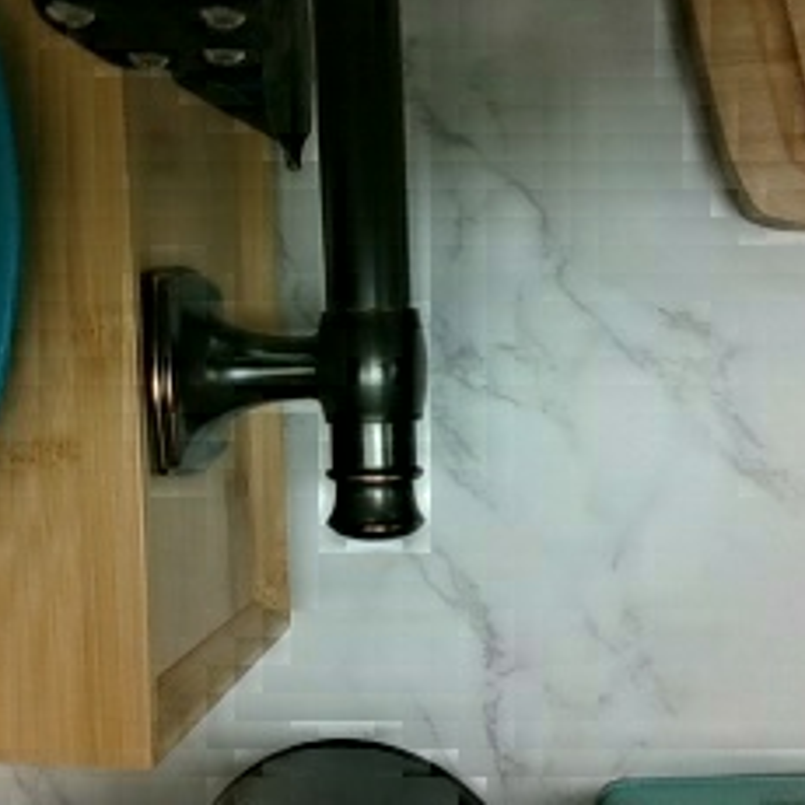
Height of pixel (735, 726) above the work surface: 0.0 cm
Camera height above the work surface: 34.3 cm
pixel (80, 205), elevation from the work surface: 13.1 cm
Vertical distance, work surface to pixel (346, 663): 0.0 cm
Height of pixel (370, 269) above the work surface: 9.0 cm
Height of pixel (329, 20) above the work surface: 8.8 cm
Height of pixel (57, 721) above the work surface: 12.8 cm
